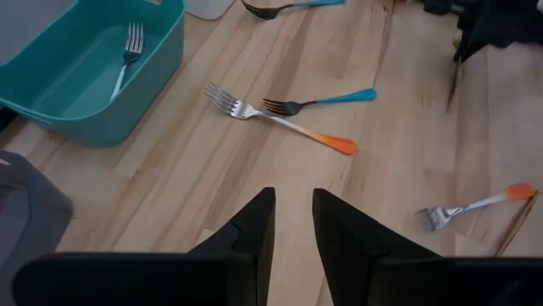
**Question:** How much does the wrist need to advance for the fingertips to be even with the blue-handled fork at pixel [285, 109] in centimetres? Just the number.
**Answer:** 26.8

